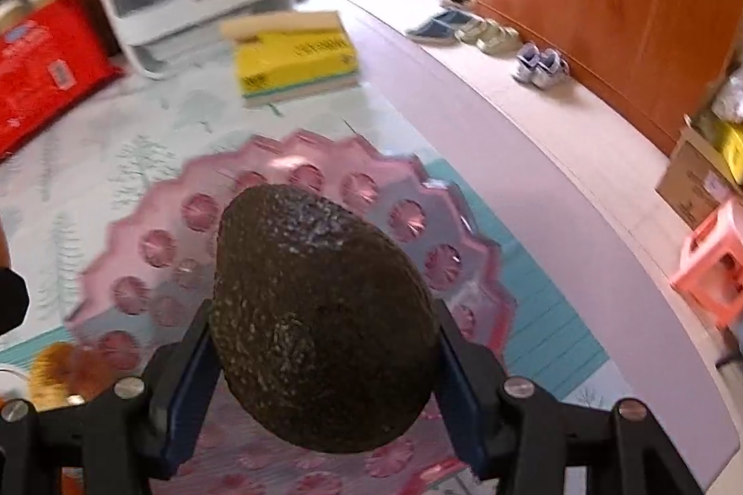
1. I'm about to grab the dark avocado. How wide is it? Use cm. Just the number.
5.5
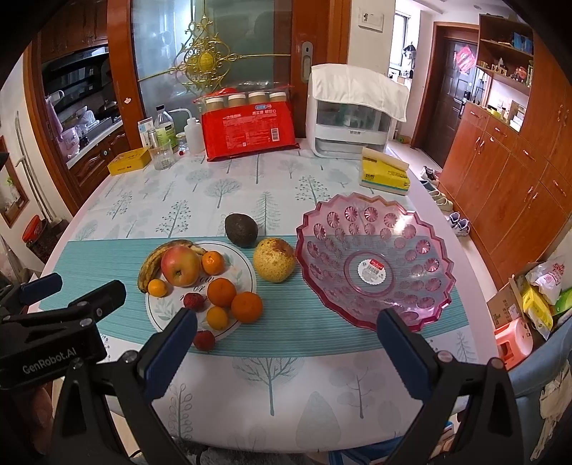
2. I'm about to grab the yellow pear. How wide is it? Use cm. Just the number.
6.8
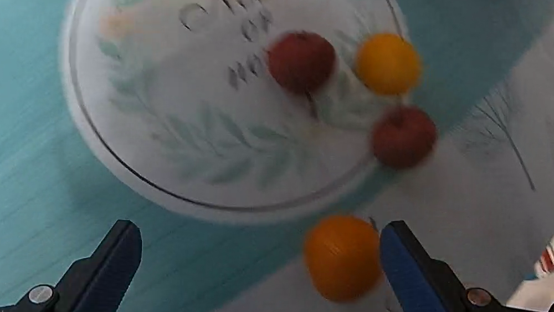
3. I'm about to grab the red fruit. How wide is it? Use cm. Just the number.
3.0
